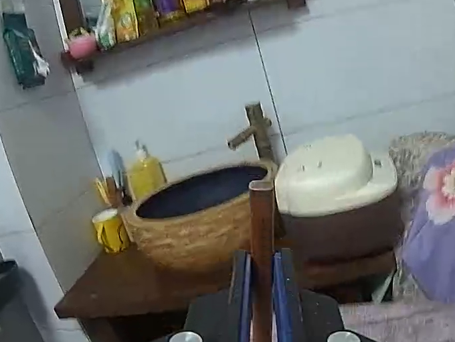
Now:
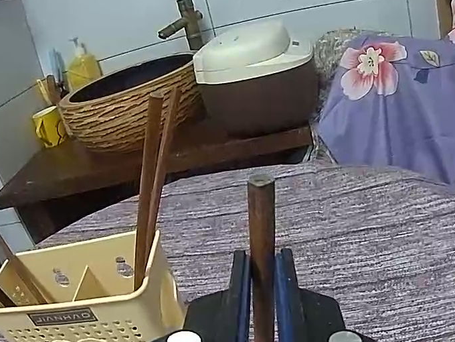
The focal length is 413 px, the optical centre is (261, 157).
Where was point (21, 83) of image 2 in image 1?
[79, 185]
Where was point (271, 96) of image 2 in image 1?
[358, 226]
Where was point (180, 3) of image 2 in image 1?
[249, 110]
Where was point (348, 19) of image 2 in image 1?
[419, 123]
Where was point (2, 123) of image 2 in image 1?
[62, 230]
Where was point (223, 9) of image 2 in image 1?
[291, 114]
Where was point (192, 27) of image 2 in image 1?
[261, 135]
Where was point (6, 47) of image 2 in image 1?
[63, 147]
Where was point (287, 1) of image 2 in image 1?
[356, 105]
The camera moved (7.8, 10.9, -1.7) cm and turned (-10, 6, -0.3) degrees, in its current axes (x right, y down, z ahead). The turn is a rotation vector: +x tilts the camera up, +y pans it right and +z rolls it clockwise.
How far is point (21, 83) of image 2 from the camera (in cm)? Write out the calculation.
Match in image 1: (79, 185)
Lens distortion: too large to triangulate
Depth by eye ≈ 108.8 cm
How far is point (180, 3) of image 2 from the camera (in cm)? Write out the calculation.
Match in image 1: (249, 110)
Lens distortion: too large to triangulate
Depth by eye ≈ 106.1 cm
